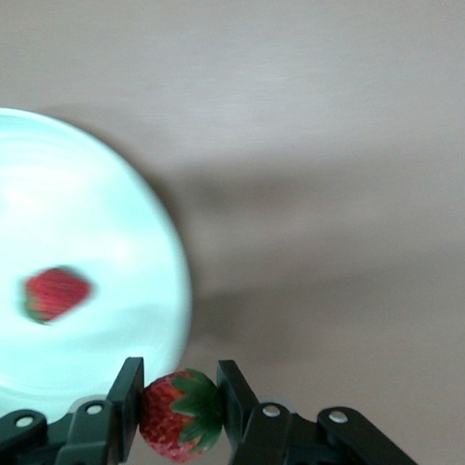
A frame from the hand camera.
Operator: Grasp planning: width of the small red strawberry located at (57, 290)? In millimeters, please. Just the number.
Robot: 33
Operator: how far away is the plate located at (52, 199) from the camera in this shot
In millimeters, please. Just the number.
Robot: 219
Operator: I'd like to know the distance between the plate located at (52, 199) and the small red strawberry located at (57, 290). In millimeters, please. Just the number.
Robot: 53
